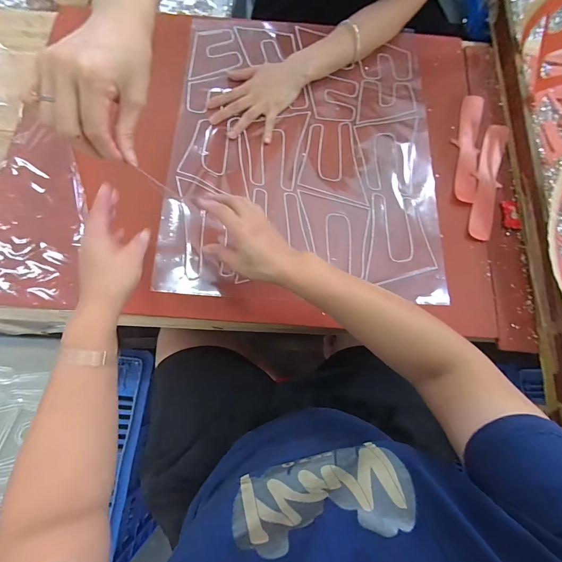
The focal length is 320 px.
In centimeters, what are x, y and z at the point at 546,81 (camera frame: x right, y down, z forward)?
(43.5, -32.8, 51.6)

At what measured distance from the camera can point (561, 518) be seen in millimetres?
195

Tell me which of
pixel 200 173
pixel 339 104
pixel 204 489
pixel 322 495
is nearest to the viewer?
pixel 322 495

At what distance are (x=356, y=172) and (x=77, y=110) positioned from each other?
41.4 cm

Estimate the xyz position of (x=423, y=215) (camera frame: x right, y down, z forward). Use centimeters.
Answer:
(23.4, -10.7, 51.8)

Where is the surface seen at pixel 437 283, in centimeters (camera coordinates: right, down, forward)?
(24.1, 0.4, 48.3)

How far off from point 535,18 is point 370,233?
0.444 meters

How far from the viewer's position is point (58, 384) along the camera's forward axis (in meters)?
0.298

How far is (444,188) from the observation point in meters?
0.527

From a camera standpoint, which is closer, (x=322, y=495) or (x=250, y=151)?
(x=322, y=495)

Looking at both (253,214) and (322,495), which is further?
(253,214)

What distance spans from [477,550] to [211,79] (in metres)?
0.701

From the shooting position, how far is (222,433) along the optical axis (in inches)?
19.31

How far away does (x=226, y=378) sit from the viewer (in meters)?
0.551

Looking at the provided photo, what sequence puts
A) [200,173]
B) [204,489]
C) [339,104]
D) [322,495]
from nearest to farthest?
[322,495]
[204,489]
[200,173]
[339,104]

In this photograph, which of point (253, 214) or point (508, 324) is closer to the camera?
point (253, 214)

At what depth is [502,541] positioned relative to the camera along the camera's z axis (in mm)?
195

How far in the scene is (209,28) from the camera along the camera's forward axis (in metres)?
0.614

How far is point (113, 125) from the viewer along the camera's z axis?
0.275 m

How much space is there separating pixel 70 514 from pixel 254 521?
6.38 inches

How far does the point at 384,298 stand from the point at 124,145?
0.297m

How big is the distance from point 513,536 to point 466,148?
1.861 feet

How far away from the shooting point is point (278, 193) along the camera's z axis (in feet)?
1.698
